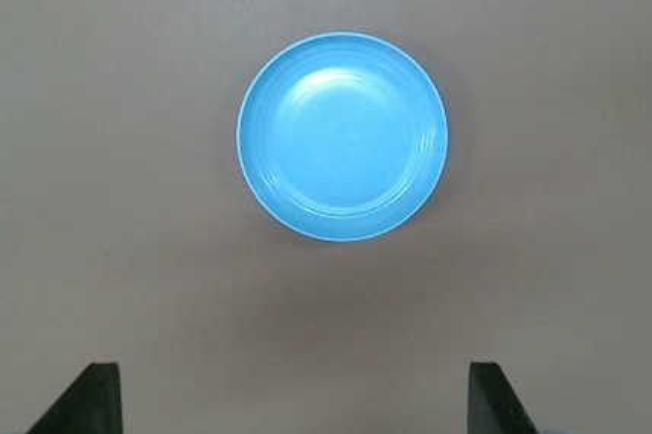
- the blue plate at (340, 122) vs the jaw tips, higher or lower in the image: Higher.
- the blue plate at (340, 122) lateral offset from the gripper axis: Right by 1.6 centimetres.
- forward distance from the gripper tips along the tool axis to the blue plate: 41.0 centimetres.
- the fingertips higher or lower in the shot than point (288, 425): Higher.
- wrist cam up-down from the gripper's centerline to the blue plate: Up by 5.6 centimetres.
